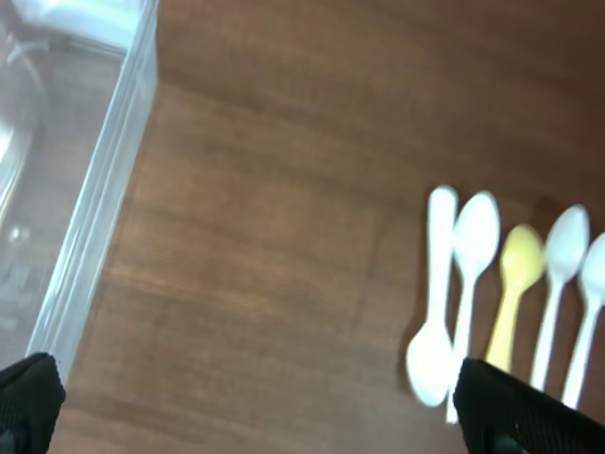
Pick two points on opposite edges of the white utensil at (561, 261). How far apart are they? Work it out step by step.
True size ≈ 12.9 cm
Edges: (533, 362), (578, 204)
Apparent size = √((578 - 533)² + (362 - 204)²) = 164 px
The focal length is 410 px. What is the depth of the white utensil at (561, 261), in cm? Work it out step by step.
Depth = focal length × true size / apparent size = 410 × 12.9 / 164 = 32.2 cm
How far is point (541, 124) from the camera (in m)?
0.35
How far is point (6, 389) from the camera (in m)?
0.07
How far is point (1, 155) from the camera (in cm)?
27.6
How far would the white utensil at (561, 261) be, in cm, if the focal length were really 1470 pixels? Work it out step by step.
Depth = focal length × true size / apparent size = 1470 × 12.9 / 164 = 115.6 cm
